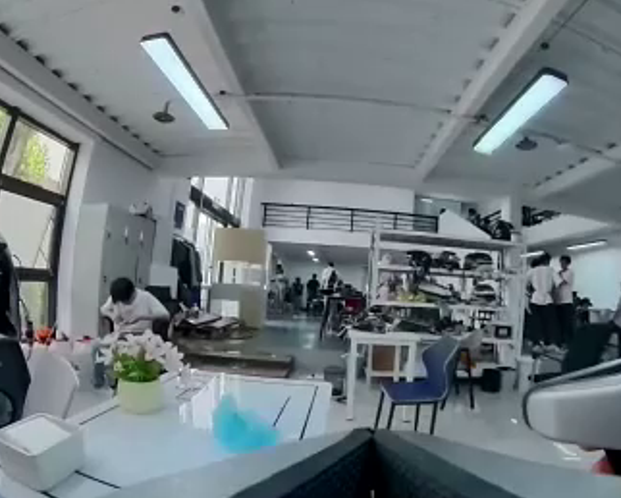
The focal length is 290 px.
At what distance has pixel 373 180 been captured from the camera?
3.944 m

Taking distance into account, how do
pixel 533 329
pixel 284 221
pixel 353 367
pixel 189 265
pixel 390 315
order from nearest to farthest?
pixel 353 367
pixel 390 315
pixel 533 329
pixel 189 265
pixel 284 221

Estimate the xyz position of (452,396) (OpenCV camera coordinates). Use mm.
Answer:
(1511, 1607, 2668)

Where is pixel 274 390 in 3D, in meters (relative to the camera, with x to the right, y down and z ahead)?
(-0.127, 0.452, 0.882)

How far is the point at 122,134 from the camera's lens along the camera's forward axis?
3.404 m

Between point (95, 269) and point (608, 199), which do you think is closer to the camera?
point (95, 269)

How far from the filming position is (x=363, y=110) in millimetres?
2813

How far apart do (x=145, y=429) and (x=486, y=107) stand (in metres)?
3.164

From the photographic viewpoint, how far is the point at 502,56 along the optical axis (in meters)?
1.549

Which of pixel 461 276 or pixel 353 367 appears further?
pixel 461 276

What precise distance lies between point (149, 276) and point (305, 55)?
10.264 ft

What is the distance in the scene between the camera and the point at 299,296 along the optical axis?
5405 mm

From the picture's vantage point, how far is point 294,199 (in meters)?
5.377

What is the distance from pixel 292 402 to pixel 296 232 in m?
4.565

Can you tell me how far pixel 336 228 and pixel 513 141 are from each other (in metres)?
3.154

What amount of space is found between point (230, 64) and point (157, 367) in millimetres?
2159

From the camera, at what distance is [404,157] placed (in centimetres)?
365.0

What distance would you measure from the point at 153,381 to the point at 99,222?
2.953m

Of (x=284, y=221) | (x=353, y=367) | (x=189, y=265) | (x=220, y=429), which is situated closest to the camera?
(x=220, y=429)

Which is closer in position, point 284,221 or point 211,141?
point 211,141

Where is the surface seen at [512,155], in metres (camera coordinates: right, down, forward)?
(2.388, -1.224, 2.995)

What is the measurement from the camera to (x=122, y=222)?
317.0 cm

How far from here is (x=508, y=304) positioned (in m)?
3.216
